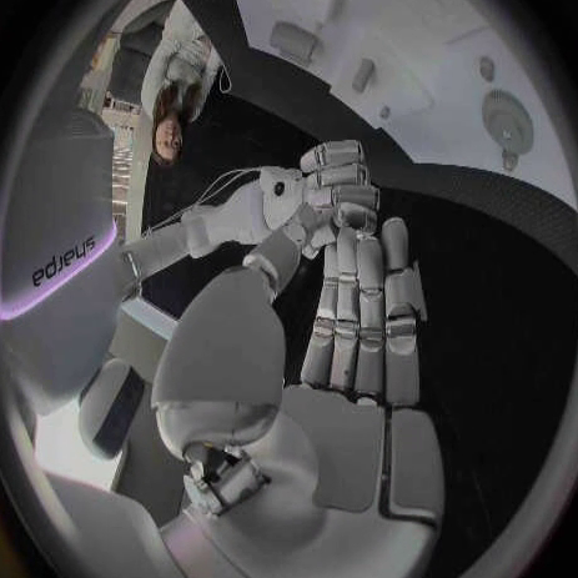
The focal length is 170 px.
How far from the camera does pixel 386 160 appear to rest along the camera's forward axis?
0.356 meters

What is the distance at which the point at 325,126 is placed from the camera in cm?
38.8

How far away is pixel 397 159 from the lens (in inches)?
12.16

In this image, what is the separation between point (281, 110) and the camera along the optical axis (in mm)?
414

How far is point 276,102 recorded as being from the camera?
1.240 feet

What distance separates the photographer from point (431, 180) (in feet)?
0.886

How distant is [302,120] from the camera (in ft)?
1.378

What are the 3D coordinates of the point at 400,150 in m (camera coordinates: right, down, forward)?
(0.239, -0.242, 0.266)

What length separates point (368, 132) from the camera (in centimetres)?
29.2

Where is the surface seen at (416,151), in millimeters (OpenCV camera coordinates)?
(246, -215, 225)

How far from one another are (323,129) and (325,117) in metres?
0.073

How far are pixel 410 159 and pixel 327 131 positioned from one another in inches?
10.07

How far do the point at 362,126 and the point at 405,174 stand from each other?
16.7 cm

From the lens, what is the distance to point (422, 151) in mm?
209

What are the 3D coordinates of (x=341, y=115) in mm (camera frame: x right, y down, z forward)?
(116, -316, 291)
